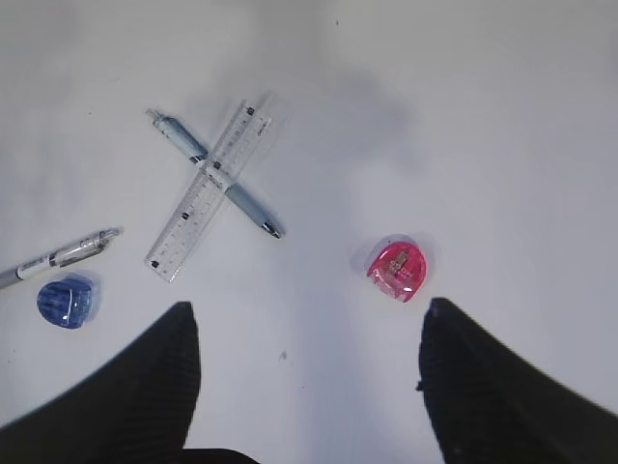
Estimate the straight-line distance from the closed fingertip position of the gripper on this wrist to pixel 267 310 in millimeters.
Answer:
264

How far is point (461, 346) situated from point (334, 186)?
0.277 meters

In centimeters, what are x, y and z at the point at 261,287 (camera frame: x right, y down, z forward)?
(-4.0, 5.9, 37.8)

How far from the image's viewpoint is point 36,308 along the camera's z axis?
41.6 cm

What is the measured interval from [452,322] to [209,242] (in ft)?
0.998

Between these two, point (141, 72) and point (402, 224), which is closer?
point (402, 224)

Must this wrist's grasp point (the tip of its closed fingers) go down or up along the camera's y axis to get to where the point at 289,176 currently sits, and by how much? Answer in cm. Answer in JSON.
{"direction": "up", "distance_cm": 5.5}

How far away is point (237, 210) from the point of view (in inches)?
14.95

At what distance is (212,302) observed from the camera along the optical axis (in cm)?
38.6

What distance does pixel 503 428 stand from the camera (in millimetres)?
75

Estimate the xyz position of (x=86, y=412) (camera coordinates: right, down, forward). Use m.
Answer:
(-0.034, 0.030, 0.073)

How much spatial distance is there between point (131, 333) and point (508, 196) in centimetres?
31.8

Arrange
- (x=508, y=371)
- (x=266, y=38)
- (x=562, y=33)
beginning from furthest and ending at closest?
(x=266, y=38) → (x=562, y=33) → (x=508, y=371)

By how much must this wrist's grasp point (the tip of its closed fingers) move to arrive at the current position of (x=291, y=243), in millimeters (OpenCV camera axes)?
(-14, -2, 252)

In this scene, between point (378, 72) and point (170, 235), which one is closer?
point (378, 72)

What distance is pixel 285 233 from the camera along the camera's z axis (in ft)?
1.227

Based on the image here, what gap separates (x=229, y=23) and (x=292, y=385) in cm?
29.1

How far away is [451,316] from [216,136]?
12.15 inches

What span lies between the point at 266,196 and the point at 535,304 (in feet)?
0.700

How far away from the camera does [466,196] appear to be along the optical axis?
34.8 cm

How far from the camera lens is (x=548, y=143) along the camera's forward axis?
0.337 meters

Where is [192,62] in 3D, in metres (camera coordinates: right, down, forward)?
(-0.096, -0.122, 0.385)

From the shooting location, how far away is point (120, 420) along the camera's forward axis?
0.074m

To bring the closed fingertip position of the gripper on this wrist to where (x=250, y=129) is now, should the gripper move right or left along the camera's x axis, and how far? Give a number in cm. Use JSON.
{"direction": "left", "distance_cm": 4.5}

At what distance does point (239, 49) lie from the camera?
37.8 cm

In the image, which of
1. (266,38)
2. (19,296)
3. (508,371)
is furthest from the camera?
(19,296)

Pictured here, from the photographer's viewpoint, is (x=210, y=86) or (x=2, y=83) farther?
(x=2, y=83)
